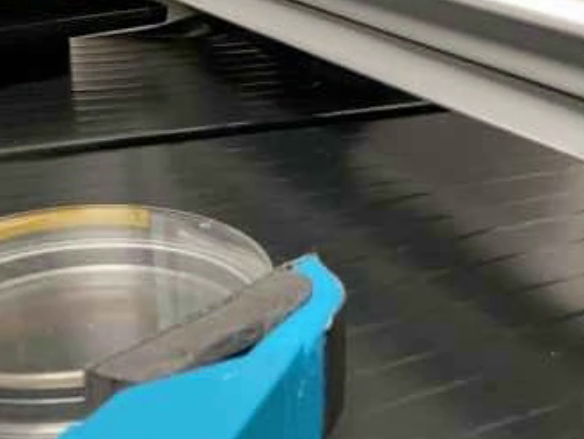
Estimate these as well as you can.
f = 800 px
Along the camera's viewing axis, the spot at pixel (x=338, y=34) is 32.0 cm out.
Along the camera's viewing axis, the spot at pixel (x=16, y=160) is 30.7 cm out.
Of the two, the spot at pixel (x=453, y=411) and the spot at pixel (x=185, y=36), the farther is the spot at pixel (x=185, y=36).
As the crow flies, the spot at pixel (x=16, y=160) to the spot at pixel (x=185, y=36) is 19.6 cm.
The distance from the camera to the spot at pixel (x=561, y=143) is 25.4 cm.
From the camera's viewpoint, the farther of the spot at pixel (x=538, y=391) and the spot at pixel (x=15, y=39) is the spot at pixel (x=15, y=39).
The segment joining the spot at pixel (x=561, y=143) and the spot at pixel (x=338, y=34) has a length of 10.7 cm.
